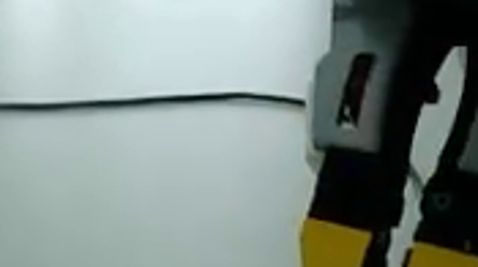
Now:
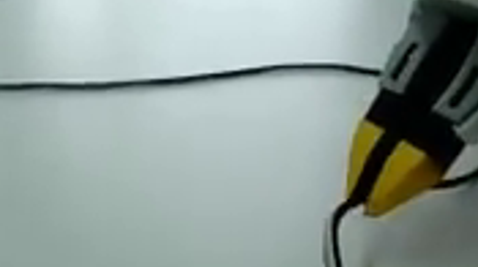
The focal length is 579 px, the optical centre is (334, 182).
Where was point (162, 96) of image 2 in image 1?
[121, 114]
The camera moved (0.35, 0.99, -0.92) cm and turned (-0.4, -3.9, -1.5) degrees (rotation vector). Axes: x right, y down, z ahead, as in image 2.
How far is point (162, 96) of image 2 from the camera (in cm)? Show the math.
Match in image 1: (121, 114)
Lens distortion: too large to triangulate
Depth by eye ≈ 51.3 cm
